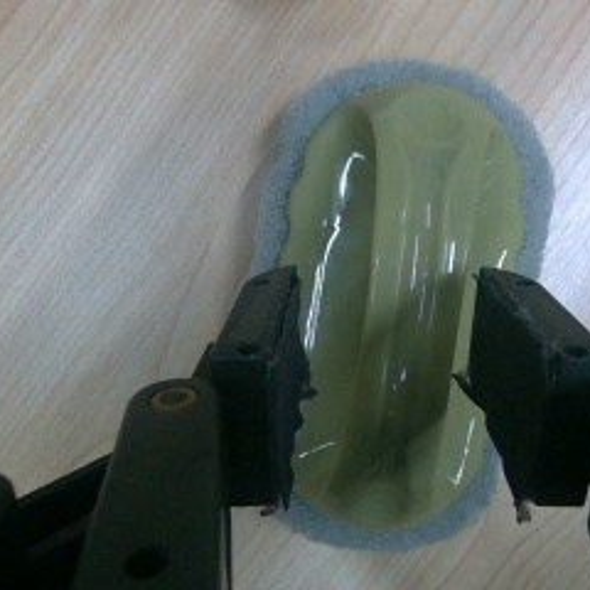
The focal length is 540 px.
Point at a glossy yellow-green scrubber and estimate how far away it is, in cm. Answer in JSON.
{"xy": [409, 192], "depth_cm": 12.3}
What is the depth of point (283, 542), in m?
0.174
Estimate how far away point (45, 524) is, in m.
0.063
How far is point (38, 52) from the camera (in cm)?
16.2
